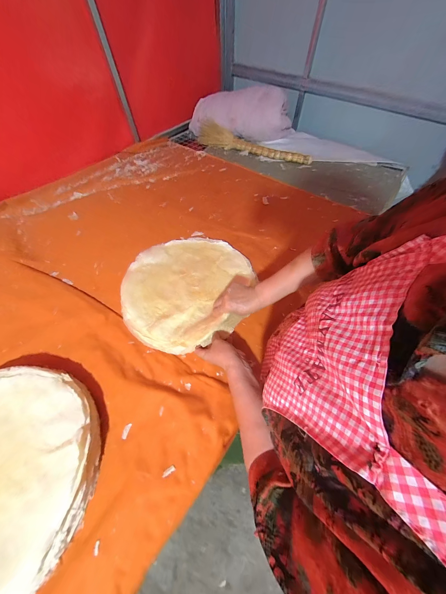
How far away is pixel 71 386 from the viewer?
1.458 ft

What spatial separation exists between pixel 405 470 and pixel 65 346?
2.146 feet

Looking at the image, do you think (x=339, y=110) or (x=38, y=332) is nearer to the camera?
(x=38, y=332)

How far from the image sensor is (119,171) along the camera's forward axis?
1.039 m

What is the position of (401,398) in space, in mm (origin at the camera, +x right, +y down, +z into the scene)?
(131, 74, 152)

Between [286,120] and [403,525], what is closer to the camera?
[403,525]

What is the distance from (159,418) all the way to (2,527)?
263 mm

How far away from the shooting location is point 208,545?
3.063 feet

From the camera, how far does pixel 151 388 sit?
47.6 centimetres

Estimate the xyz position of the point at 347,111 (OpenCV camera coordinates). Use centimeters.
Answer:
(64.3, -95.6, 106.6)

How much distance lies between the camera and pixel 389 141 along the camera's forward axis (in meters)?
1.021

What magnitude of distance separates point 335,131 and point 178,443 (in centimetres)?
161.5

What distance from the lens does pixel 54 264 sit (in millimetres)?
701

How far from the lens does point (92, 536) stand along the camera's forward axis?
346 millimetres

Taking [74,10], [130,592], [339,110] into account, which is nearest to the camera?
[130,592]

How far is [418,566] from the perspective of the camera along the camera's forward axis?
11.9cm

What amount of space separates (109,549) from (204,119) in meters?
1.591

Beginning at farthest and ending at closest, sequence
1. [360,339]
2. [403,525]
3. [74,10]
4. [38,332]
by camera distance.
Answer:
1. [74,10]
2. [38,332]
3. [360,339]
4. [403,525]

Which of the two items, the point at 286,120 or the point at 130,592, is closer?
the point at 130,592

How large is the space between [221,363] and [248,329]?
14.7cm

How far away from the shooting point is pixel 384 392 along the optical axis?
0.163 m

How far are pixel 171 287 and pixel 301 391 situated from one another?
471 millimetres

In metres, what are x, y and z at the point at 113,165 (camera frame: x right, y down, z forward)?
(-0.562, -0.670, 1.058)
